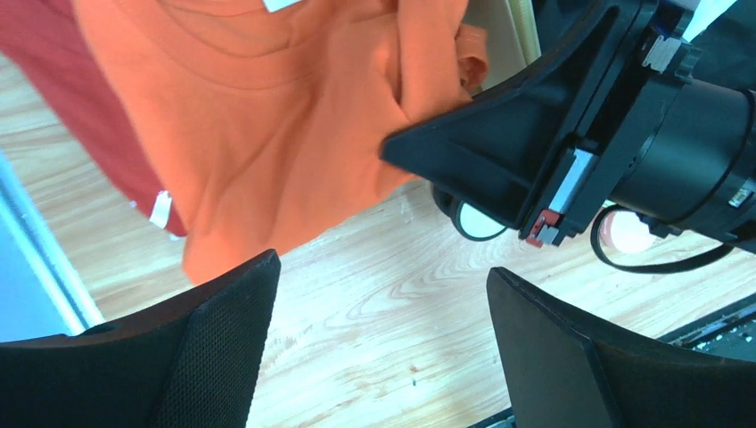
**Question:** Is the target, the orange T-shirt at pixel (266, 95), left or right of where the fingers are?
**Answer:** Left

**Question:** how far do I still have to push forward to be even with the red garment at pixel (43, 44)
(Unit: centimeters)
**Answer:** 15.8 cm

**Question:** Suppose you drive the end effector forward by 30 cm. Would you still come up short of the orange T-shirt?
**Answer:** No

